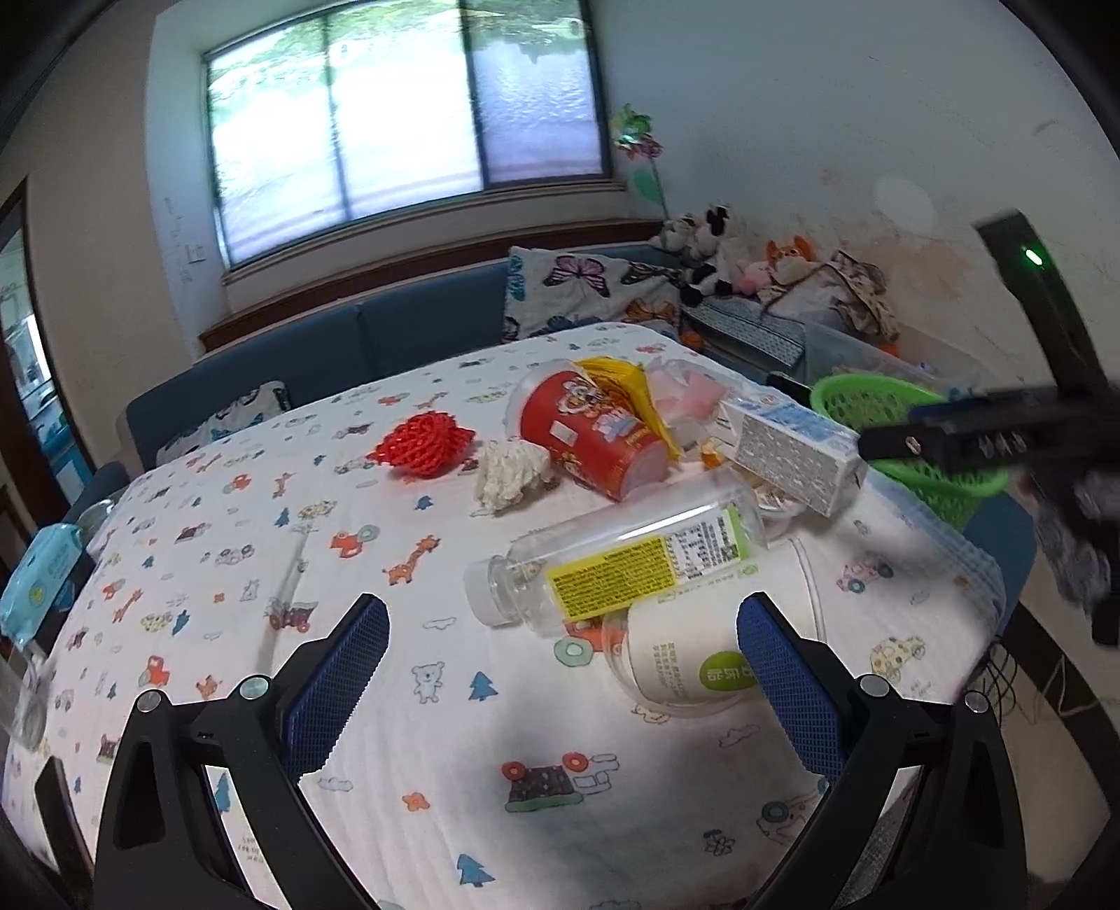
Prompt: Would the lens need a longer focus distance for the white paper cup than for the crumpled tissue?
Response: no

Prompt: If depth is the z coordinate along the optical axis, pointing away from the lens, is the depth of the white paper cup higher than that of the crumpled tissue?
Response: no

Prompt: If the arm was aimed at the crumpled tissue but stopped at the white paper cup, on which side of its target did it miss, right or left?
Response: right

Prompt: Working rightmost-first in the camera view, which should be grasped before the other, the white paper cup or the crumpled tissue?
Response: the white paper cup

